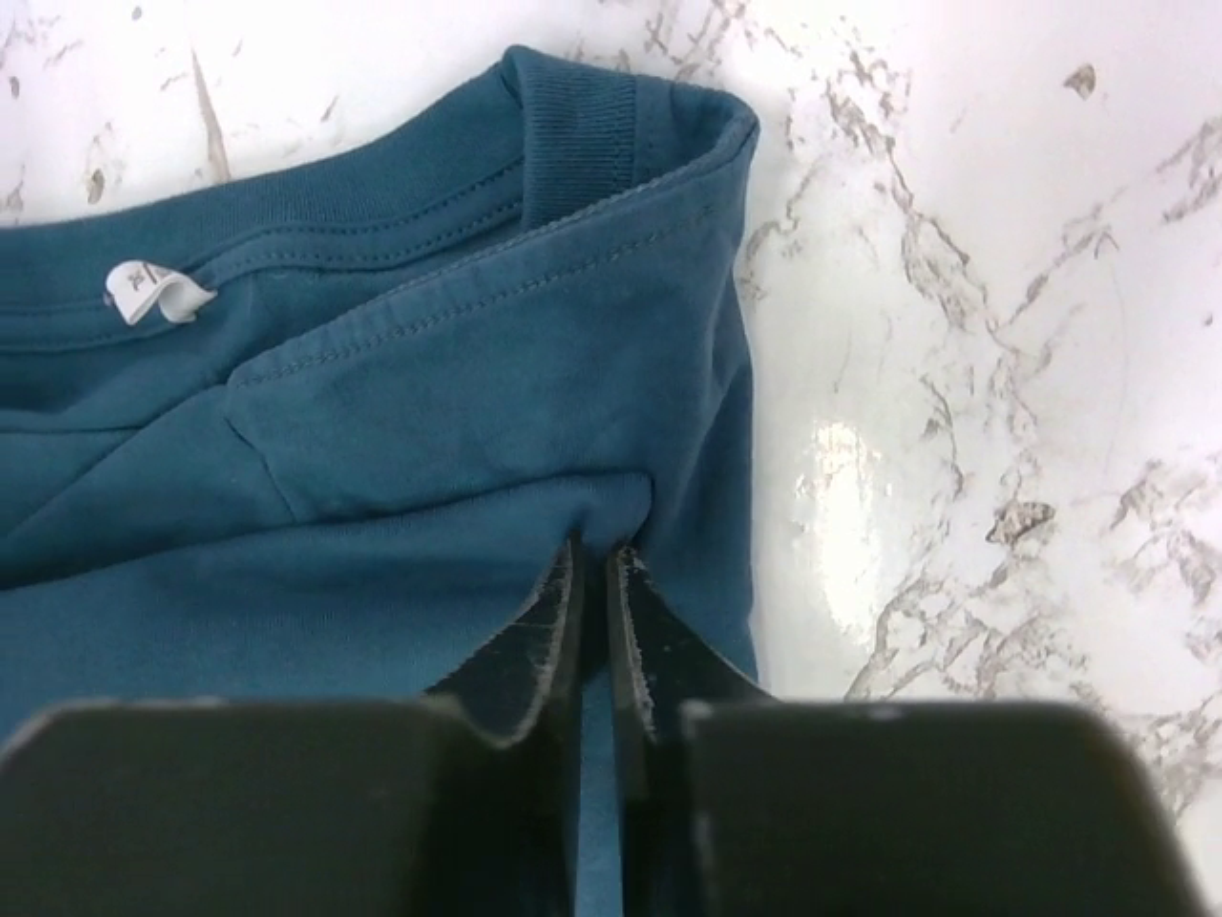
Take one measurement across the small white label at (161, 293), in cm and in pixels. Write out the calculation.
True size ≈ 2.0 cm
Edge pixels: (109, 293), (214, 293)
Apparent size = 214 - 109 = 105 px
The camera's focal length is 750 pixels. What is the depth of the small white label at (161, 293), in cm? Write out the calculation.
Depth = focal length · true size / apparent size = 750 · 2.0 / 105 = 14.3 cm
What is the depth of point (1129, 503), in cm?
14.3
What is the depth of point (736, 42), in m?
0.142
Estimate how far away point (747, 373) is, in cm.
14.8
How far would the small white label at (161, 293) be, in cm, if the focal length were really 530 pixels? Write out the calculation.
Depth = focal length · true size / apparent size = 530 · 2.0 / 105 = 10.1 cm
